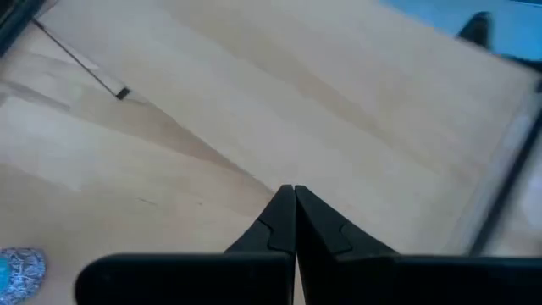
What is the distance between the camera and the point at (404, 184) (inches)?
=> I'd estimate 7.9 in.
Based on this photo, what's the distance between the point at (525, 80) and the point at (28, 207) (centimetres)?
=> Somewhere around 55.1 cm.
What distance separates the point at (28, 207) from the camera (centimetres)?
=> Roughly 35.6 cm from the viewpoint.
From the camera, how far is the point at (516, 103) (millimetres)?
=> The point at (516, 103) sits about 211 mm away.
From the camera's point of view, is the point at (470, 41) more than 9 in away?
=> yes
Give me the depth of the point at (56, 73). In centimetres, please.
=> 42.5 cm, roughly.
